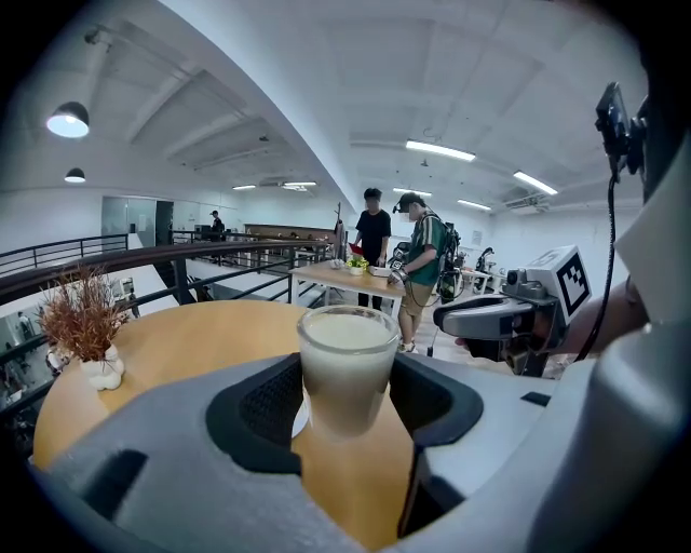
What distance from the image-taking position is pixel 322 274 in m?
1.441

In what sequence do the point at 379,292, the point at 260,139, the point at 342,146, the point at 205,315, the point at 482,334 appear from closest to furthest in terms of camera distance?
the point at 482,334
the point at 205,315
the point at 379,292
the point at 260,139
the point at 342,146

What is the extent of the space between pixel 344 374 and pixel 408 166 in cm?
559.4

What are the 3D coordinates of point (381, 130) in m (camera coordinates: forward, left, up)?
(2.826, -0.752, 3.141)

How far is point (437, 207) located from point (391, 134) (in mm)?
3730

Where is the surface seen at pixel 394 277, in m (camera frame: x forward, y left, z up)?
(1.373, -0.410, -0.023)

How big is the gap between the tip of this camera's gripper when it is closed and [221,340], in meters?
0.513

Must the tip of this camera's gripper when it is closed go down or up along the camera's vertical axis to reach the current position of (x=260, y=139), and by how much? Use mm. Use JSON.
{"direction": "up", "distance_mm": 2663}

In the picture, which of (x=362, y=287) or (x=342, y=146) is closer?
(x=362, y=287)

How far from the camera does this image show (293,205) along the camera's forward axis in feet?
20.243

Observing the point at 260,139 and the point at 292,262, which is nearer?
the point at 292,262

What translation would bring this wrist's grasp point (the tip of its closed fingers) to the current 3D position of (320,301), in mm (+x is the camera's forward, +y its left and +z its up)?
(2740, 486, -437)

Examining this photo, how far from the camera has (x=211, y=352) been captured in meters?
0.347

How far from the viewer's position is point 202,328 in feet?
1.404

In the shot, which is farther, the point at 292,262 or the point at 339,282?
the point at 292,262

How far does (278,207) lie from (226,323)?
6.908 meters

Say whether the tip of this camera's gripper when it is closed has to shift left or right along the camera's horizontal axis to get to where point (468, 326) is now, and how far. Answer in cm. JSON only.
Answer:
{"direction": "right", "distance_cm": 11.5}

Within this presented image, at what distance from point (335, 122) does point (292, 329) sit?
3.411m

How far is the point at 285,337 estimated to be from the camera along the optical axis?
19.69 inches

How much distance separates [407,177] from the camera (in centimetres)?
492.5

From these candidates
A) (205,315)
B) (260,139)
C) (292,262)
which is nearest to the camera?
(205,315)

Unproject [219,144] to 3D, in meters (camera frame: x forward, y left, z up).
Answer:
(3.114, 3.548, 3.637)

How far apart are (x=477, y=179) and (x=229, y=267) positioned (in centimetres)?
772.3

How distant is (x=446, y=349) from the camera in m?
1.757

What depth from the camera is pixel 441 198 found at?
5.481 m

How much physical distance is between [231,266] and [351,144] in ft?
15.065

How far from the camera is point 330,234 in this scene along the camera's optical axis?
6.316 metres
